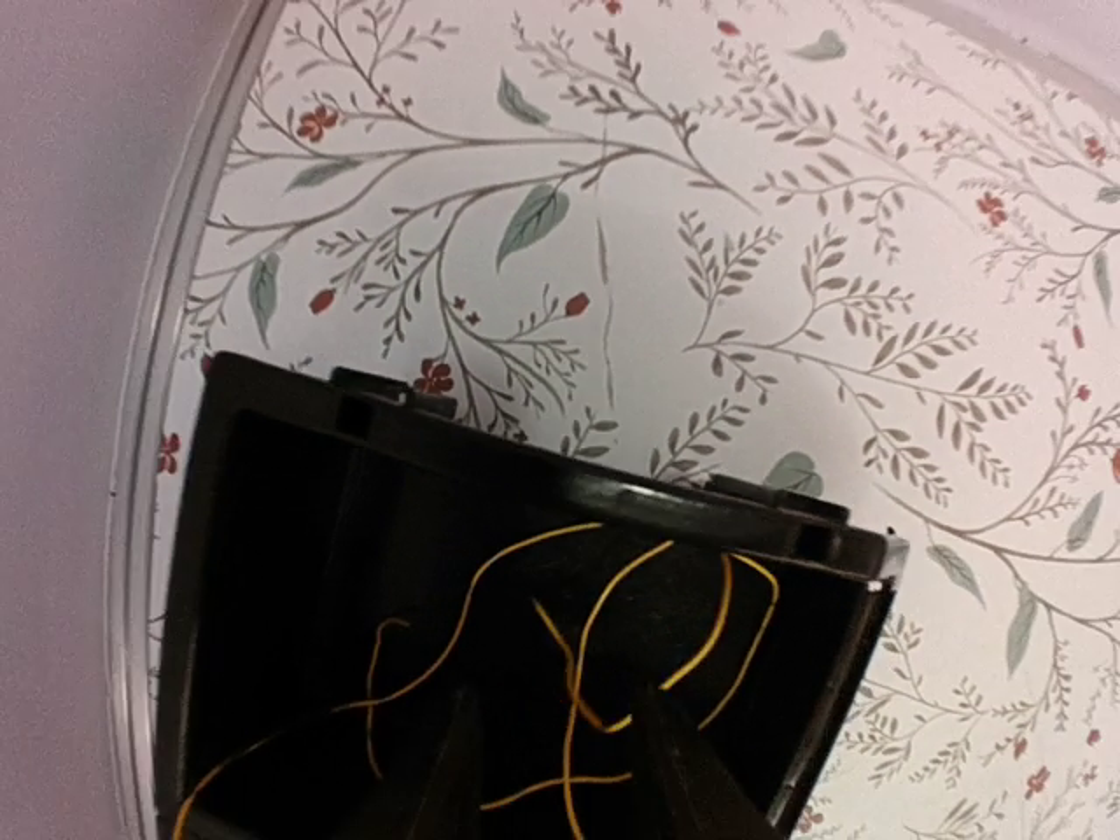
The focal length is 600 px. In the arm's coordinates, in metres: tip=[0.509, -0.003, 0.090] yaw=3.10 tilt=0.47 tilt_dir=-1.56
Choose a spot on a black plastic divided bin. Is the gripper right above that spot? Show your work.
Black plastic divided bin: pixel (343, 511)
Where the gripper would land: (563, 586)
Gap right in the picture ≈ -0.070 m
Gap up in the picture ≈ 0.022 m
Picture right, in the arm's axes = (cos(yaw), sin(yaw)) = (cos(3.10), sin(3.10)) = (-0.999, 0.042)
Picture up, in the arm's axes = (-sin(yaw), cos(yaw)) = (-0.042, -0.999)
Move = gap right · picture right + gap up · picture up = -0.070 · (-0.999, 0.042) + 0.022 · (-0.042, -0.999) = (0.069, -0.025) m
Goal = tip + move = (0.509, -0.003) + (0.069, -0.025) = (0.578, -0.028) m
Length of the move = √(0.069² + (-0.025)²) = 0.073 m
Lined up (within 0.02 m)? 0.073 ≥ 0.02, so no
